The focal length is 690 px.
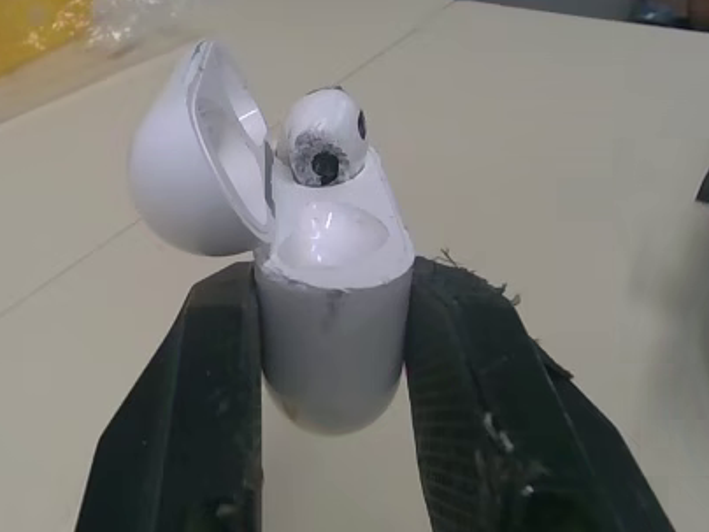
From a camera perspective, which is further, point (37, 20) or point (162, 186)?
point (37, 20)

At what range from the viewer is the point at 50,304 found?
0.940 ft

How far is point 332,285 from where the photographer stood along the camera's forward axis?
0.260 ft

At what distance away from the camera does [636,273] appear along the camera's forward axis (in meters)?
0.316

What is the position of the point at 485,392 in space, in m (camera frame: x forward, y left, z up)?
(0.068, -0.012, -0.012)

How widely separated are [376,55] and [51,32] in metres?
0.250

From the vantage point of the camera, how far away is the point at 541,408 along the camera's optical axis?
0.067 metres

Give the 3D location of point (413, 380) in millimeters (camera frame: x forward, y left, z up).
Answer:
(90, -7, -14)

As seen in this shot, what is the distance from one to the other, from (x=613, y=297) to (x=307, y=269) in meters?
0.248

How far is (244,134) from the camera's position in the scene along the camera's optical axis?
9.0 cm

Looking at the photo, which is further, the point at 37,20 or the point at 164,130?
the point at 37,20

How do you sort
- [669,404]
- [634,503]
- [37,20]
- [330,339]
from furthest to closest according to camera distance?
[37,20]
[669,404]
[330,339]
[634,503]

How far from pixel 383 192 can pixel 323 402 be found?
0.093 feet

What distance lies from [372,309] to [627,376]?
210 millimetres

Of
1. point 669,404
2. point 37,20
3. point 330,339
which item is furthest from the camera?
point 37,20

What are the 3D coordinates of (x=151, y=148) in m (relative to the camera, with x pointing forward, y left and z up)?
(0.080, 0.024, 0.014)

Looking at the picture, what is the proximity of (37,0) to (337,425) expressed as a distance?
49.8 cm

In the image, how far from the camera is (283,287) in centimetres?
8.1

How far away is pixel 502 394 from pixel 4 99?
0.484 m

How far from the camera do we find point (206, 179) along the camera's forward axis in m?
0.079

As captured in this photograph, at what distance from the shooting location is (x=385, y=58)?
1.752 feet

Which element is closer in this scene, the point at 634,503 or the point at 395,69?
the point at 634,503

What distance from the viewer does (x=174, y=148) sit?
79 millimetres
